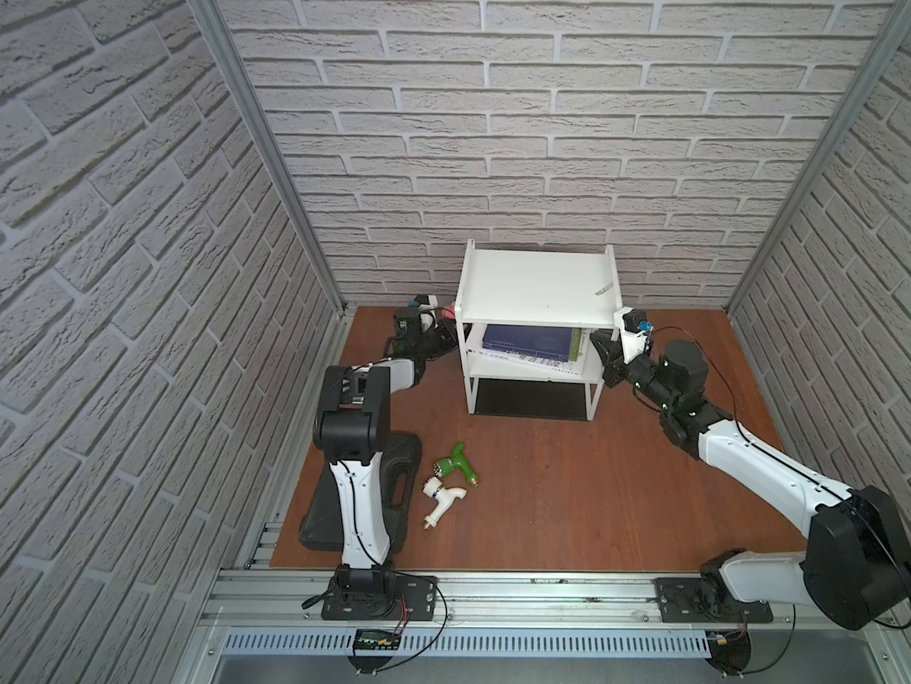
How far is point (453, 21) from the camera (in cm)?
72.8
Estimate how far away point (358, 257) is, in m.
1.131
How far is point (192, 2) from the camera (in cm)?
69.1
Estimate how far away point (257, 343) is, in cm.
87.6
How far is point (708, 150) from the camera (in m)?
0.908
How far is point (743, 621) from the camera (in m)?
0.729
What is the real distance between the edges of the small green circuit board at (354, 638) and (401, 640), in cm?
8.5
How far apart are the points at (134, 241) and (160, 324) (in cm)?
12.3
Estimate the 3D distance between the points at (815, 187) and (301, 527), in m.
1.297
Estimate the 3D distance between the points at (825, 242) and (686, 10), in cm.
55.2
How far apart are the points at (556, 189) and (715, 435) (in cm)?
66.6
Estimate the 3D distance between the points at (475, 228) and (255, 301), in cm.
52.7
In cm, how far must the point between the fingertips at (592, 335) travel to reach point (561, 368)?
10.6
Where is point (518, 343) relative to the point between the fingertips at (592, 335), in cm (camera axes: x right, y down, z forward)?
-14.2, 1.6, 7.3
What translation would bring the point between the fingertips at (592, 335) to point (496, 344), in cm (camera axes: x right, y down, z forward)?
-18.9, 1.7, 7.5
